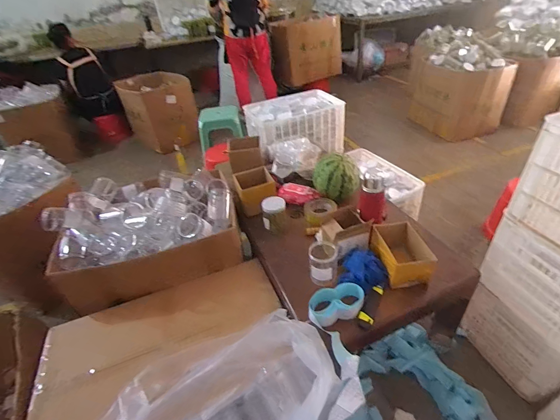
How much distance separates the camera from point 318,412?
0.599 m

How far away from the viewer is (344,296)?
912 mm

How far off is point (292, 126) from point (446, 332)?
1251 mm

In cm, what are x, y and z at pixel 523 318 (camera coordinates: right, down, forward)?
(78.4, 34.8, 96.5)

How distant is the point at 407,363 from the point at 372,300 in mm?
448

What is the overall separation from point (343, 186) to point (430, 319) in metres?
0.635

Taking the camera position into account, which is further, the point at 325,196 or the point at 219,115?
the point at 219,115

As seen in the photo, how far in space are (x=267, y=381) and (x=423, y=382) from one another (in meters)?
0.680

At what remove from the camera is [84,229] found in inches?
45.06

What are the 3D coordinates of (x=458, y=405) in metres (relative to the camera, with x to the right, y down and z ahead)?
(0.611, 0.667, 1.025)

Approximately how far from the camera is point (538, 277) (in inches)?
34.61

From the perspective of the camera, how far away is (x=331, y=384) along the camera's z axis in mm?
636

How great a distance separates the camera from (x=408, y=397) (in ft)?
3.543

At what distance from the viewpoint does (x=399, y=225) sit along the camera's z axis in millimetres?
994

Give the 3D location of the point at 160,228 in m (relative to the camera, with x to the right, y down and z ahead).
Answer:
(-0.431, 0.065, 1.142)

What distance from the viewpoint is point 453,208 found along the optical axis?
1.795 metres

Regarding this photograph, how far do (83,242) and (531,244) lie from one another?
140.9 centimetres

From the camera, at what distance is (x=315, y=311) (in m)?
0.854

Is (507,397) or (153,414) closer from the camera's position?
(153,414)

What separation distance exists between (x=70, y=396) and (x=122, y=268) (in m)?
0.381

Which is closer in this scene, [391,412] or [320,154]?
[391,412]

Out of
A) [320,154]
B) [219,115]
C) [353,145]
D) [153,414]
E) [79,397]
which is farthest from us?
[353,145]

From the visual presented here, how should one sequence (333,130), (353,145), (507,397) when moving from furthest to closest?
1. (353,145)
2. (333,130)
3. (507,397)
